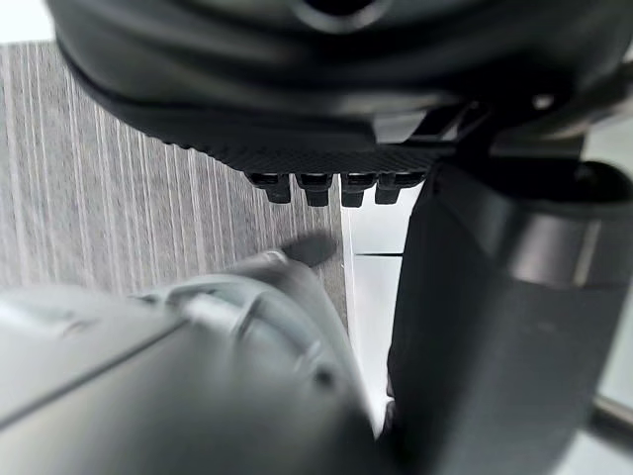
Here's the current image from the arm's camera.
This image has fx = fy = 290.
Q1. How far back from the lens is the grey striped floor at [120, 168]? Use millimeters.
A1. 543 mm from the camera.

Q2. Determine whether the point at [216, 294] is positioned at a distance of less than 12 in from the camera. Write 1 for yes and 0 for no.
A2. 1

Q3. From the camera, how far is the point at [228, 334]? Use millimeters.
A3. 108 mm or so.

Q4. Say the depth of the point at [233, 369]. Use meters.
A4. 0.081 m or so.

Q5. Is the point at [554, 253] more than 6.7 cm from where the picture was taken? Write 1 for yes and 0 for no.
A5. 0

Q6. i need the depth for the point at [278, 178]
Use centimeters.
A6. Somewhere near 12.9 cm.

